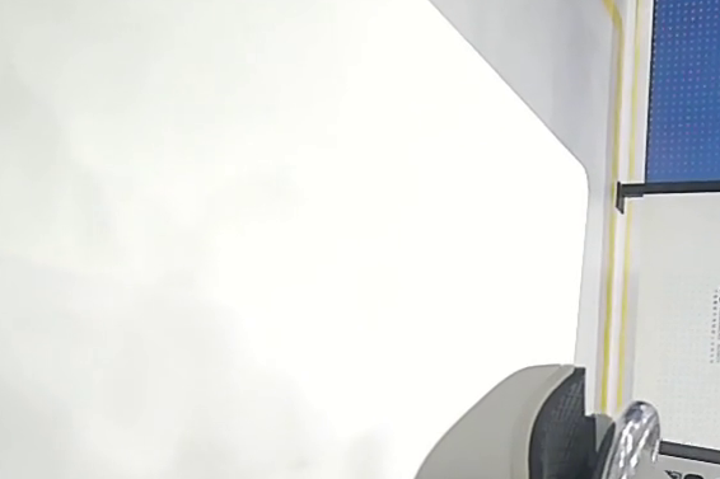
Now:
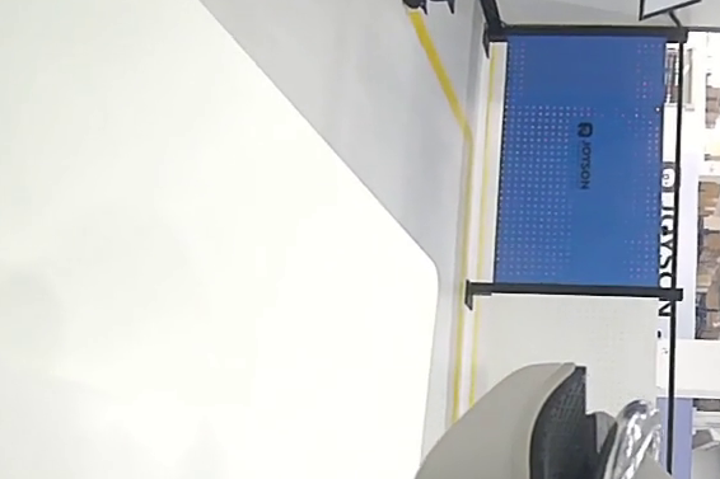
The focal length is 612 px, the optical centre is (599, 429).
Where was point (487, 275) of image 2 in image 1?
[639, 174]
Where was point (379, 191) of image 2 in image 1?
[528, 92]
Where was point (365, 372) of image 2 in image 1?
[517, 285]
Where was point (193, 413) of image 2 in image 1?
[357, 333]
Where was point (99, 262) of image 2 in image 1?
[259, 188]
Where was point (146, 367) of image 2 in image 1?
[311, 291]
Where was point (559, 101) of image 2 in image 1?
out of view
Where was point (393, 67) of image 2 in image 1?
out of view
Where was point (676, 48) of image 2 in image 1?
out of view
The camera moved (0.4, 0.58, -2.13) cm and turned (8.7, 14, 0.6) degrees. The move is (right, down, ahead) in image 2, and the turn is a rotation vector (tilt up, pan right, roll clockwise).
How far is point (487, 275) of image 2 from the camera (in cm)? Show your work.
Match in image 1: (639, 174)
Lens distortion: small
Without the rotation = (639, 174) rotated by (-8.7, -14, -0.6) degrees = (488, 275)
Parallax in x = 488 - 487 = 1 px, too small to triangulate
Depth by eye ≈ 317.7 cm
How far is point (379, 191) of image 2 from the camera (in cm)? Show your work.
Match in image 1: (528, 92)
Lens distortion: small
Without the rotation = (528, 92) rotated by (-8.7, -14, -0.6) degrees = (376, 191)
Parallax in x = 376 - 379 = -3 px, too small to triangulate
Depth by eye ≈ 206.5 cm
